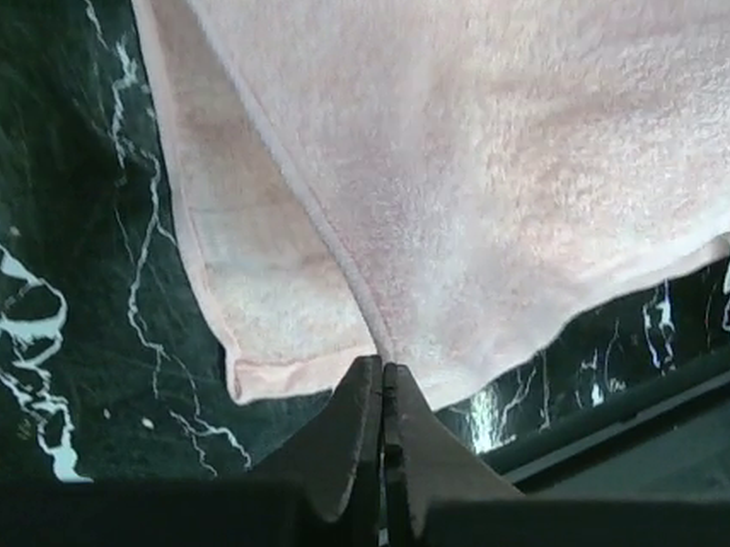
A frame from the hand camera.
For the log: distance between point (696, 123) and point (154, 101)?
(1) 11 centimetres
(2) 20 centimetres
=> 2
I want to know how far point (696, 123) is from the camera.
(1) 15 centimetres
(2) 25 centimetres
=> 2
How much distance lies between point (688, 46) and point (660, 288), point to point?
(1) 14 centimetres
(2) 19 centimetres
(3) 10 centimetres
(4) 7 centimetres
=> 1
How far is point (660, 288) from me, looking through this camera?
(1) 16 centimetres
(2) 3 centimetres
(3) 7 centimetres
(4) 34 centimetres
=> 4
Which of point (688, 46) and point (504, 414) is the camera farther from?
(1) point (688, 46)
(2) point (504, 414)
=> 2
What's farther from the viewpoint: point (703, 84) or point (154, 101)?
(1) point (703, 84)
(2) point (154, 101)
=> 1
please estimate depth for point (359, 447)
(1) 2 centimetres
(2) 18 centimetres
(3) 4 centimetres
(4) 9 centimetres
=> 4
